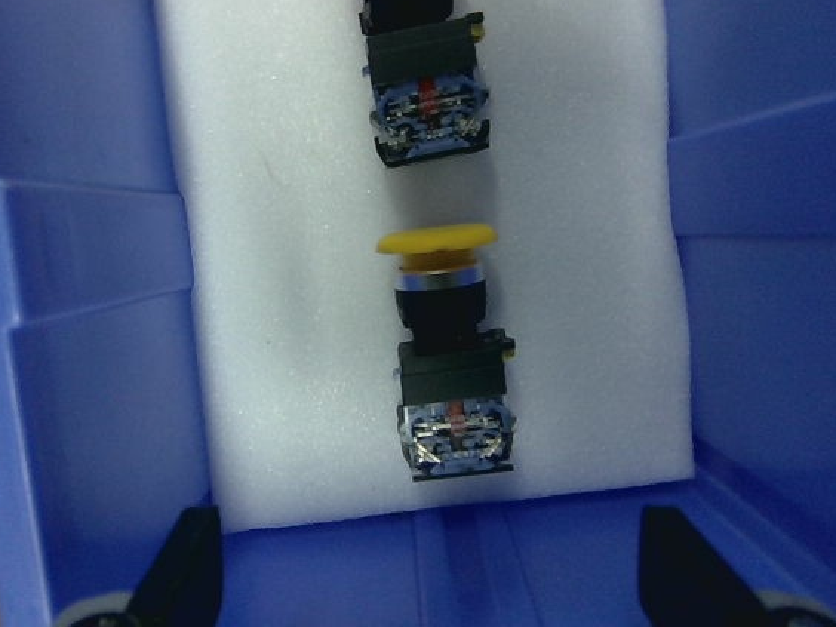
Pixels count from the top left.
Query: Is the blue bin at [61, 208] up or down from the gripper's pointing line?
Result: up
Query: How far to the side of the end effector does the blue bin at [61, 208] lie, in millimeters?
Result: 87 left
